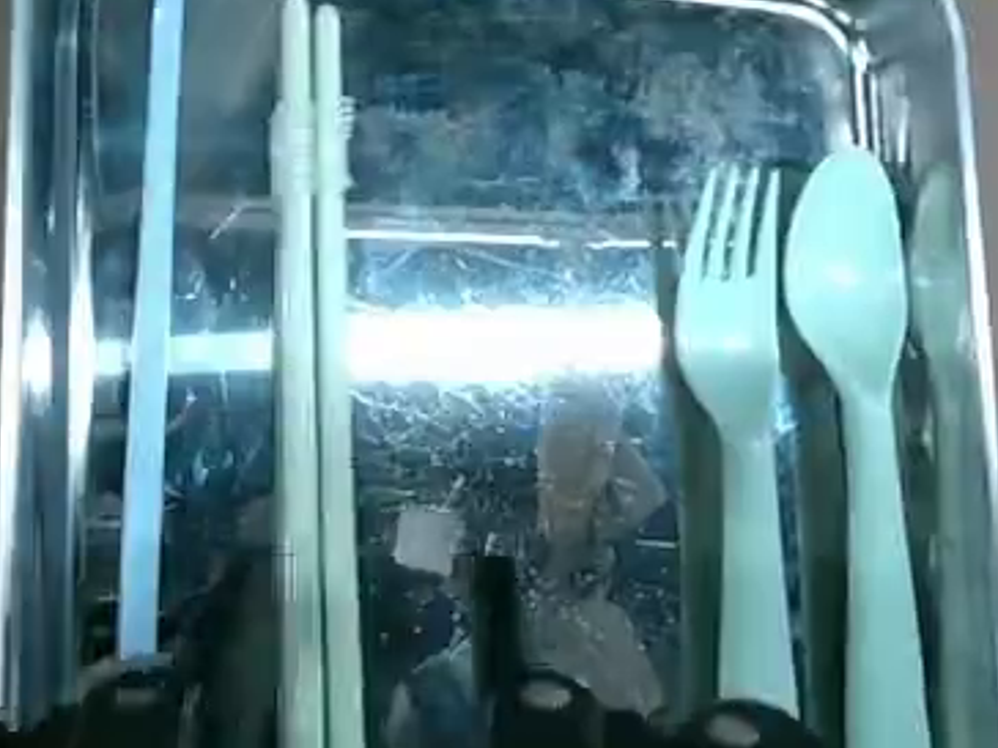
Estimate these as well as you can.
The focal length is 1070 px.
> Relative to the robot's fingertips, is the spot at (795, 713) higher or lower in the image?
Lower.
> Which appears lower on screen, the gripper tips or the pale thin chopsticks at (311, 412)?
The gripper tips.
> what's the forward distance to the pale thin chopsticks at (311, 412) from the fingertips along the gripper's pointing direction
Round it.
5 centimeters.
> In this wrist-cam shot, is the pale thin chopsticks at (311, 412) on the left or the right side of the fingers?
Left.
